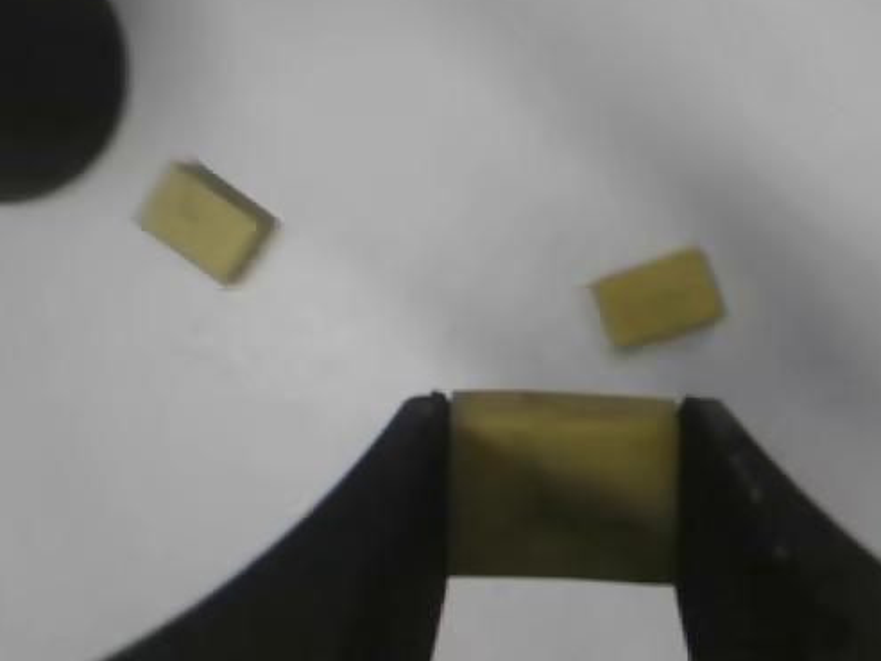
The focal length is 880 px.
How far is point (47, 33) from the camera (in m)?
0.231
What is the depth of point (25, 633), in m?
0.260
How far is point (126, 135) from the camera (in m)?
0.262
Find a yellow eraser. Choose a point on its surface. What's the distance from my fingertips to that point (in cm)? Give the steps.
Where the fingertips would meet: at (559, 456), depth ~ 12.0 cm
Yellow eraser: at (194, 210), depth ~ 25.0 cm
Forward = object depth - fingertip depth = 25.0 - 12.0 = 13.0 cm
Right of the fingertips ~ -10.1 cm
Down from the fingertips ~ -3.6 cm
Straight-line distance = sqrt(forward**2 + right**2 + down**2) = sqrt(13.0**2 + (-10.1)**2 + (-3.6)**2) = 16.9 cm
